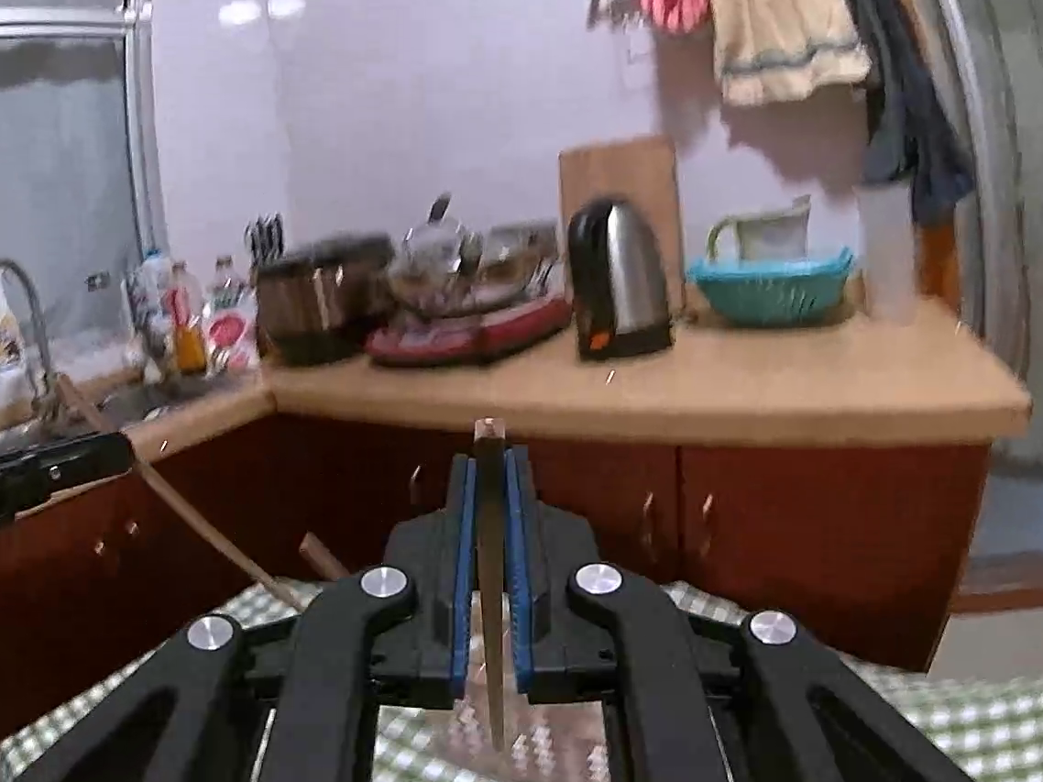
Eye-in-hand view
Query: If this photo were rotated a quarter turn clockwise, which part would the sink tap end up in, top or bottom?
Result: Top.
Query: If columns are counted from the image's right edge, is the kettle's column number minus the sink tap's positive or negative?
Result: Negative.
